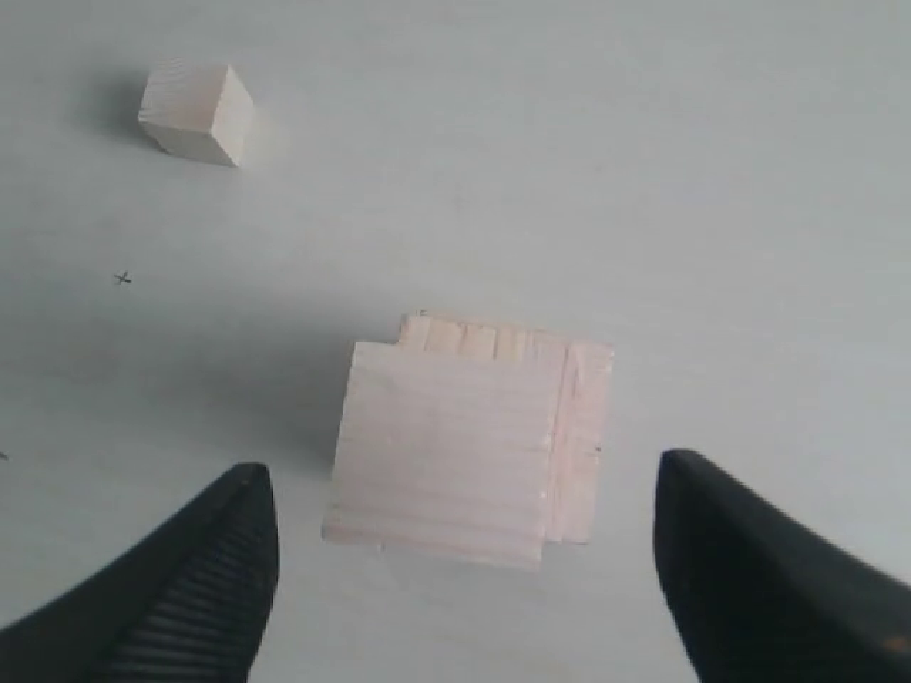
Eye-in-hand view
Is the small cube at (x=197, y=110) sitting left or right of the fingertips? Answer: Left.
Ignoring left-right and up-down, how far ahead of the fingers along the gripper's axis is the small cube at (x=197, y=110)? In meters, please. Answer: 0.26 m.
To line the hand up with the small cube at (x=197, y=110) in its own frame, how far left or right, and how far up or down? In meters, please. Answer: Left: 0.13 m and up: 0.05 m.
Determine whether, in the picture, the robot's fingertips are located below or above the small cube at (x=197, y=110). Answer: Below.
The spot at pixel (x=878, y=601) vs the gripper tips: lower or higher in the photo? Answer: Lower.
